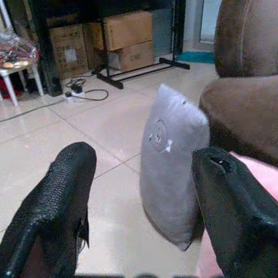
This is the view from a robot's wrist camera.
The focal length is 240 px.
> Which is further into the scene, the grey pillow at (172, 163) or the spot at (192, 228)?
the spot at (192, 228)
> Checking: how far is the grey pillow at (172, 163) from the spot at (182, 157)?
roughly 2.9 centimetres
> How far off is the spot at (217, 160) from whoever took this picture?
roughly 8.2 centimetres
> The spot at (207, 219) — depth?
roughly 8.8 centimetres
